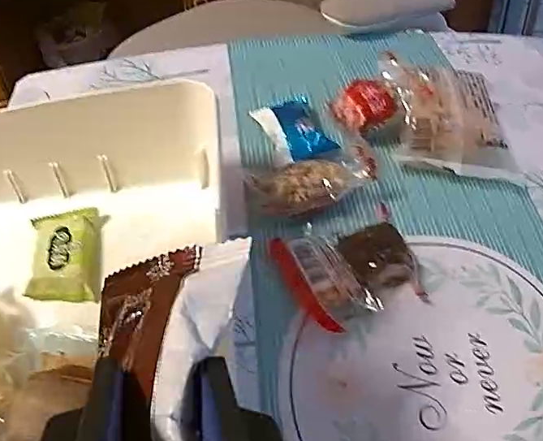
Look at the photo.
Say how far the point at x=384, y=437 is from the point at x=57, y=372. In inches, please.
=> about 7.0 inches
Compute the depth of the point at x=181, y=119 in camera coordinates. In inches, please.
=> about 12.7 inches
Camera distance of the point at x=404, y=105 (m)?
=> about 0.373 metres
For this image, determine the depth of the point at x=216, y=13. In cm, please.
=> about 93.2 centimetres
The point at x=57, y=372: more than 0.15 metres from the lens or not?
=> yes
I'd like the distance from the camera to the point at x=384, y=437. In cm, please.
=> about 25.0 centimetres
